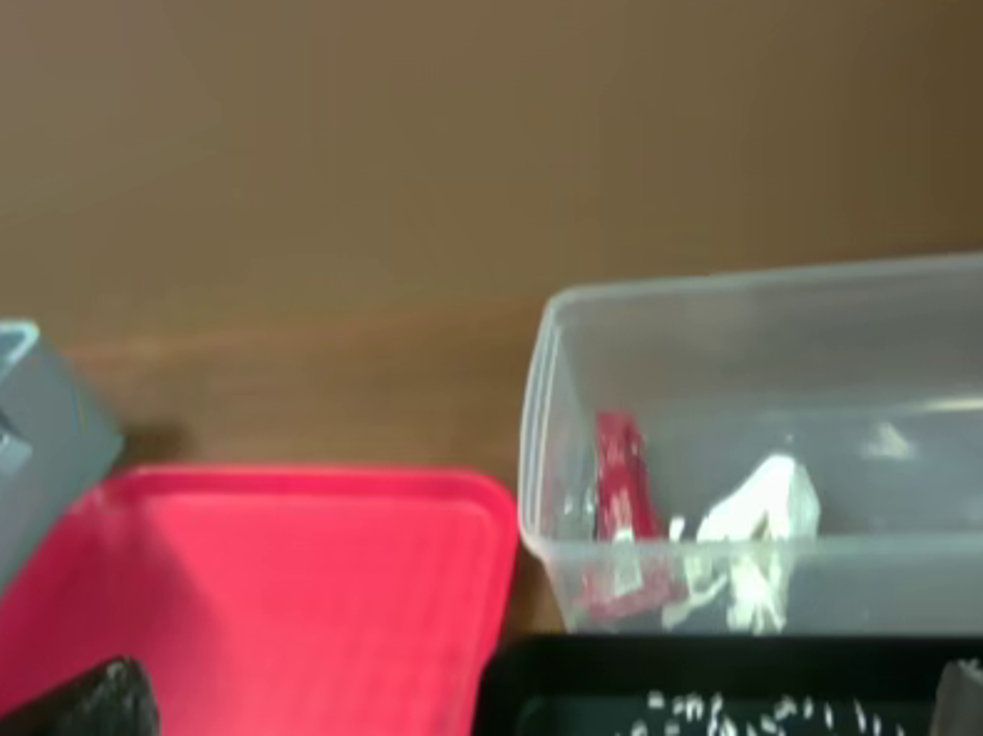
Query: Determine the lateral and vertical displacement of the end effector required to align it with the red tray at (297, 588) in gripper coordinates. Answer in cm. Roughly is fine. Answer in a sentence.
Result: Aligning the claw with the red tray at (297, 588) in the gripper's own frame takes 14cm to the left and 21cm down.
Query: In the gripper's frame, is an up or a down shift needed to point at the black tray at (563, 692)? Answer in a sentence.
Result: For pointing at the black tray at (563, 692), the required vertical shift in the end effector's frame is down.
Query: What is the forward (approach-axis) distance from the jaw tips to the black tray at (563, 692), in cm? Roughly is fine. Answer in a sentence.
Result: The fingertips would draw even with the black tray at (563, 692) after a forward move of 22cm.
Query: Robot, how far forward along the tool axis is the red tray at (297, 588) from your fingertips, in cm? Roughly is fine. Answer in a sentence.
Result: Moving straight along its axis, the tool tip reaches the level of the red tray at (297, 588) after 29cm.
